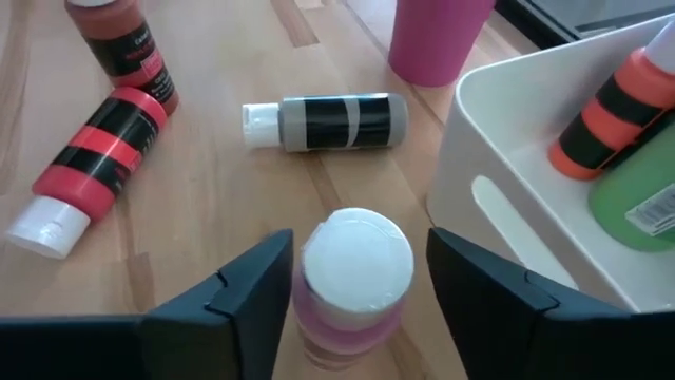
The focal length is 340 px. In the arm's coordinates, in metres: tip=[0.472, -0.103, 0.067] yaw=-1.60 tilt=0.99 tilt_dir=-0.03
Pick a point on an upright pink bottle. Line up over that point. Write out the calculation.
Upright pink bottle: at (350, 284)
Spot straight below the gripper: (368, 245)
Gap right in the picture ≈ -0.006 m
Gap up in the picture ≈ -0.020 m
Picture right, in the arm's axes = (cos(yaw), sin(yaw)) = (cos(-1.60), sin(-1.60)) = (-0.029, -1.000)
Picture up, in the arm's axes = (-sin(yaw), cos(yaw)) = (1.000, -0.029)
Move = gap right × picture right + gap up × picture up = -0.006 × (-0.029, -1.000) + (-0.020) × (1.000, -0.029) = (-0.020, 0.007) m
Target = tip + move = (0.472, -0.103) + (-0.020, 0.007) = (0.452, -0.096) m
Distance to move = √((-0.020)² + 0.007²) = 0.021 m
Lined up before moving (within 0.02 m)? 0.021 ≥ 0.02, so no
